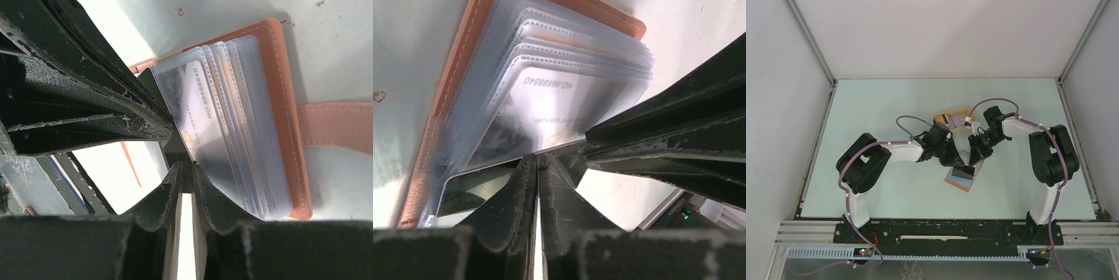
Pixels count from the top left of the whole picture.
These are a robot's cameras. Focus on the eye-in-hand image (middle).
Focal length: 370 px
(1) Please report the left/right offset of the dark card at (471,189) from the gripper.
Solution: 0.025 metres to the left, more or less.
